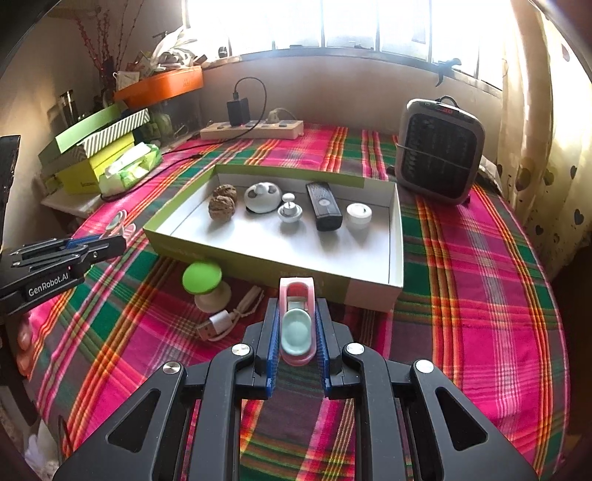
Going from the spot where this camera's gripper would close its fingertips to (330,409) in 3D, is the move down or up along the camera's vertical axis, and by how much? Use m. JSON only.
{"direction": "down", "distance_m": 0.067}

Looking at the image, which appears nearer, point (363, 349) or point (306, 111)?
point (363, 349)

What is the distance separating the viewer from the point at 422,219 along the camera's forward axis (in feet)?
0.797

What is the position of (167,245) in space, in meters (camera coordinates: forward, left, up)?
(0.195, 0.122, 0.002)

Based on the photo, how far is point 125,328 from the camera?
15.7cm

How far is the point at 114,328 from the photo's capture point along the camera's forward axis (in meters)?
0.156

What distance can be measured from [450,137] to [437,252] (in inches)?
5.67

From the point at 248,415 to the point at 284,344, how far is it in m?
0.072

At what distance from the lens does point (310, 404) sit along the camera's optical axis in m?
0.121

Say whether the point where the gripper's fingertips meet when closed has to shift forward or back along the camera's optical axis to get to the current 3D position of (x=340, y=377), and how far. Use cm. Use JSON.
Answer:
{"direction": "back", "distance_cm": 6.0}

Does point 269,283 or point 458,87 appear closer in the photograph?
point 269,283

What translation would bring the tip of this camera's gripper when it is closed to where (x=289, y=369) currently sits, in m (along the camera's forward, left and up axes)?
(0.010, 0.004, -0.046)

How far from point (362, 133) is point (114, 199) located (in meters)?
0.561

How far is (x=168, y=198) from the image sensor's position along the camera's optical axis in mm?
304

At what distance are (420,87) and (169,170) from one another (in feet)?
1.997

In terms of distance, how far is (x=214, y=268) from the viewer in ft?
0.550

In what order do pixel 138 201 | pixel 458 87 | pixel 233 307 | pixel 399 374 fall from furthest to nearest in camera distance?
pixel 458 87 → pixel 138 201 → pixel 233 307 → pixel 399 374

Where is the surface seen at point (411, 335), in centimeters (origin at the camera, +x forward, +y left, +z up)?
(14.9, -9.0, -6.7)

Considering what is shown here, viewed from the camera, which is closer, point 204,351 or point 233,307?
point 204,351

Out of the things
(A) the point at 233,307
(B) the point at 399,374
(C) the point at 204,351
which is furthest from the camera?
(A) the point at 233,307

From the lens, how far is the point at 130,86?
1.228ft

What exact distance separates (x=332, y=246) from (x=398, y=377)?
0.159 metres

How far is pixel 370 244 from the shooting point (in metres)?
0.216

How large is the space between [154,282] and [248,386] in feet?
0.591

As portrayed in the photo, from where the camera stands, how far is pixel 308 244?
0.720ft

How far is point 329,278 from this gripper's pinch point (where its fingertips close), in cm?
3.7

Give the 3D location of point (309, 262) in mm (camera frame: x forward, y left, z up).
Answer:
(204, -14, -13)
